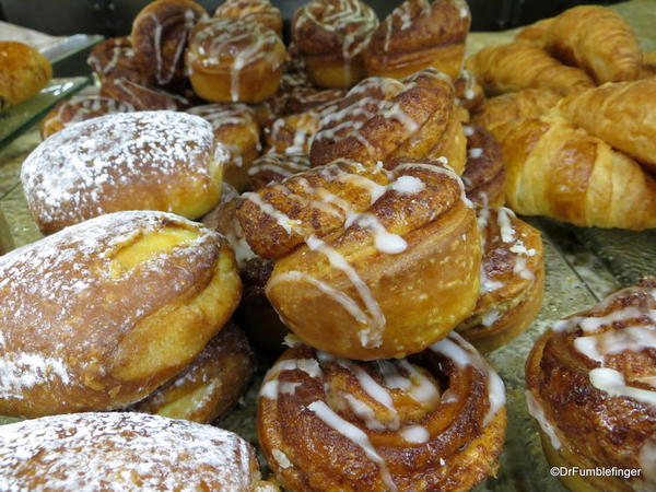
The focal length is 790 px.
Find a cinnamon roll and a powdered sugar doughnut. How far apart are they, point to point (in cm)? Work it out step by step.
Cinnamon roll: pixel (366, 254), depth ~ 27.3 cm
Powdered sugar doughnut: pixel (124, 168), depth ~ 35.5 cm
Gap in the image plane ~ 11.2 cm
Depth gap = 35.5 - 27.3 = 8.2 cm
Straight-line distance = sqrt(gap in the image plane**2 + depth gap**2) = sqrt(11.2**2 + 8.2**2) = 13.9 cm
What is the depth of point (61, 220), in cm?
35.5
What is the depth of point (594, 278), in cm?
42.3
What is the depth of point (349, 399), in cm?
28.6
